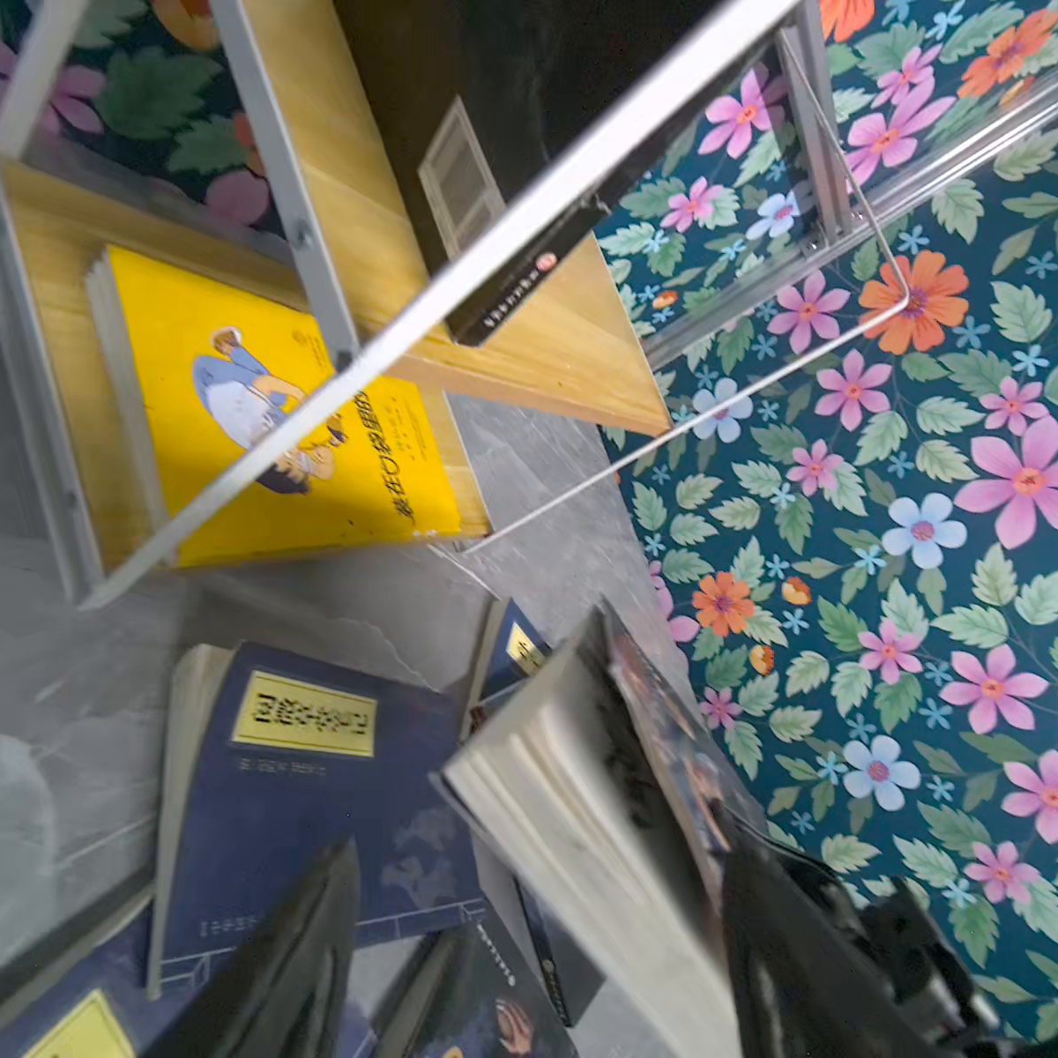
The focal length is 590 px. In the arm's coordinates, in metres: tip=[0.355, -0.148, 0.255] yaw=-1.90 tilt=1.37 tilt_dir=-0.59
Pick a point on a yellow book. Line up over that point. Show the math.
Yellow book: at (219, 358)
Going straight down, the gripper lands at: (5, 1030)
Offset right in the picture ≈ -0.060 m (as if seen from straight overhead; perspective puts the point's pixel right of the landing spot)
Offset up in the picture ≈ 0.254 m
Picture right, in the arm's axes = (cos(yaw), sin(yaw)) = (cos(-1.90), sin(-1.90)) = (-0.323, -0.946)
Picture up, in the arm's axes = (-sin(yaw), cos(yaw)) = (0.946, -0.323)
Move = offset right × picture right + offset up × picture up = -0.060 × (-0.323, -0.946) + 0.254 × (0.946, -0.323) = (0.260, -0.025) m
Goal = tip + move = (0.355, -0.148) + (0.260, -0.025) = (0.615, -0.173) m
Distance to move = √(0.260² + (-0.025)²) = 0.261 m
Lined up already (within 0.02 m)? 0.261 ≥ 0.02, so no
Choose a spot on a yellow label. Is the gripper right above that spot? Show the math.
Yellow label: at (294, 714)
Going straight down, the gripper lands at: (5, 1030)
Offset right in the picture ≈ 0.055 m
Offset up in the picture ≈ 0.123 m
Picture right, in the arm's axes = (cos(yaw), sin(yaw)) = (cos(-1.90), sin(-1.90)) = (-0.323, -0.946)
Picture up, in the arm's axes = (-sin(yaw), cos(yaw)) = (0.946, -0.323)
Move = offset right × picture right + offset up × picture up = 0.055 × (-0.323, -0.946) + 0.123 × (0.946, -0.323) = (0.099, -0.092) m
Goal = tip + move = (0.355, -0.148) + (0.099, -0.092) = (0.454, -0.240) m
Distance to move = √(0.099² + (-0.092)²) = 0.135 m
Lined up (within 0.02 m)? 0.135 ≥ 0.02, so no
